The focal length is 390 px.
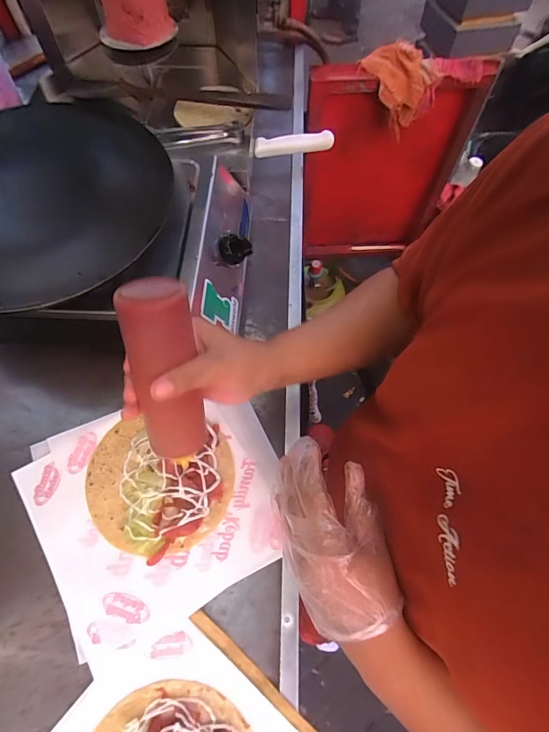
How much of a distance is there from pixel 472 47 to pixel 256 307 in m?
0.998

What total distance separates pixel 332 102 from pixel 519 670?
111.8cm

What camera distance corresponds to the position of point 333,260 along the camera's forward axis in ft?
5.200

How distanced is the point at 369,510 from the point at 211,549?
213 millimetres

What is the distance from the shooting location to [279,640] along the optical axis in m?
0.421

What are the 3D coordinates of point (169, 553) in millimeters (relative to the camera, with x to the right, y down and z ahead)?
(-120, 215, 451)

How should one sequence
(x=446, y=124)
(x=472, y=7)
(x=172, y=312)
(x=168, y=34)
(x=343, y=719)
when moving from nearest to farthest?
(x=172, y=312), (x=168, y=34), (x=472, y=7), (x=446, y=124), (x=343, y=719)

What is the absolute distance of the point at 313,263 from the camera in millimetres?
1483

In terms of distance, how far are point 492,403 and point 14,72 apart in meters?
1.160

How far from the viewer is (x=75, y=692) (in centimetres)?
39.8

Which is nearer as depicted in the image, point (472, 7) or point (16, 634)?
point (16, 634)

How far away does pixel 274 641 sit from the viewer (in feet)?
1.377

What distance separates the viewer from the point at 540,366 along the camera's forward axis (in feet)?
0.672

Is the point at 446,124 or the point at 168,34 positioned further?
the point at 446,124

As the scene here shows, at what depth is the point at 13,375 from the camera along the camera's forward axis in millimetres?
549

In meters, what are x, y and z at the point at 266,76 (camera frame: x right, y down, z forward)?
(-0.019, -0.673, 0.914)

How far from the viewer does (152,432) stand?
14.23 inches

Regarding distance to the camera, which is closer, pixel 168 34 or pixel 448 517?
pixel 448 517

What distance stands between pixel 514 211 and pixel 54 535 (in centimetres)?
54.3

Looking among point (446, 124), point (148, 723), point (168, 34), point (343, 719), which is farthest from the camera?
point (343, 719)

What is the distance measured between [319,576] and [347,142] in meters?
1.140

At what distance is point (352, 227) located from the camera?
4.741 feet

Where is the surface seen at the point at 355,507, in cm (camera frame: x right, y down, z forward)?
(7.0, 12.2, 33.8)
